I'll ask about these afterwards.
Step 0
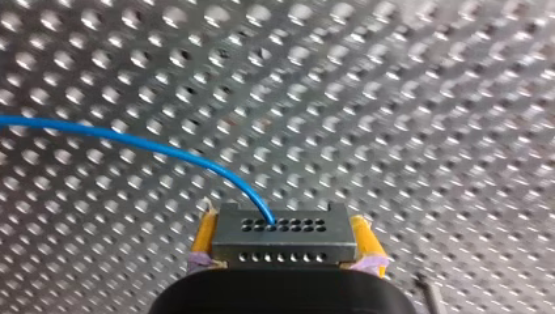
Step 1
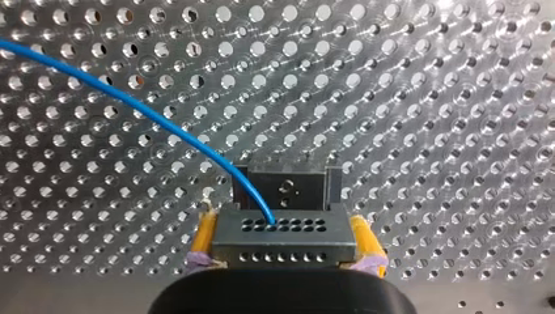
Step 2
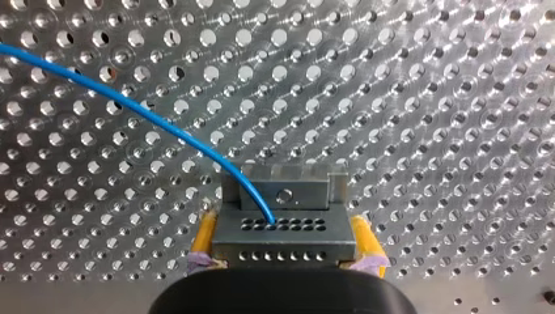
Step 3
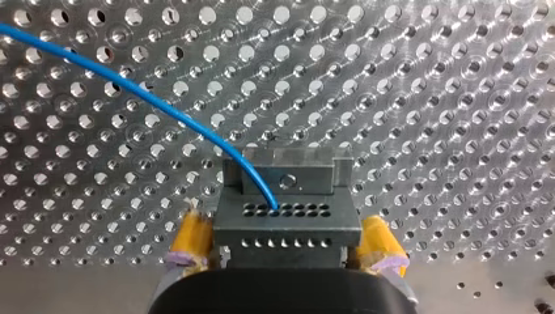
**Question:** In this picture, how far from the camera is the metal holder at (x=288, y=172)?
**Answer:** 4.7 in

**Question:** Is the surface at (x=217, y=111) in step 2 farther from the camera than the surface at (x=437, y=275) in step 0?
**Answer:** no

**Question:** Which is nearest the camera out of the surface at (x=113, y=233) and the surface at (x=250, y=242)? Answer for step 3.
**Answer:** the surface at (x=250, y=242)

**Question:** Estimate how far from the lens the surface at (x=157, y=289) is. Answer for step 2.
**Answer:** 11.8 in

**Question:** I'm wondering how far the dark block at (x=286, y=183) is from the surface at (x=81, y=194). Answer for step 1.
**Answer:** 8.5 in

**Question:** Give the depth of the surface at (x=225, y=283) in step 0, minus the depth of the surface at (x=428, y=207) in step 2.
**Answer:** -7.5 in

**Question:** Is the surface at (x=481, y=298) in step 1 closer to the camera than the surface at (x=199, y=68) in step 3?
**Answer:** no

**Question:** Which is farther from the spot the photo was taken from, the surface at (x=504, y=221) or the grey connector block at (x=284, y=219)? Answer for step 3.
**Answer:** the surface at (x=504, y=221)

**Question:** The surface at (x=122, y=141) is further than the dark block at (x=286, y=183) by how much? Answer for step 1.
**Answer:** 5.6 in

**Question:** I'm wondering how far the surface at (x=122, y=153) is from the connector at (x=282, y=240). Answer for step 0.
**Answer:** 6.3 in

